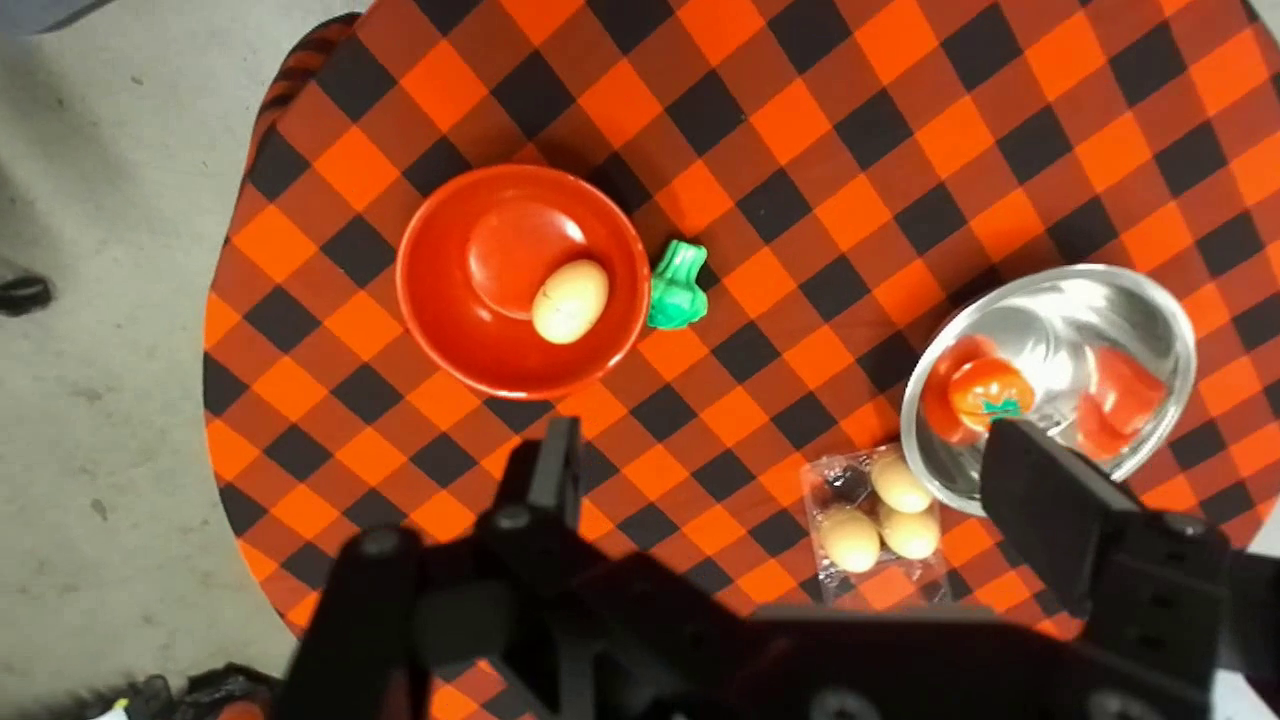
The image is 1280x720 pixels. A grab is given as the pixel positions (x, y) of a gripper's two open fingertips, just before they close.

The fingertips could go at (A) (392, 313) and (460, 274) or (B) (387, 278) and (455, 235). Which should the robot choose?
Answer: A

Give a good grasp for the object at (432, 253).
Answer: [[550, 139], [556, 217]]

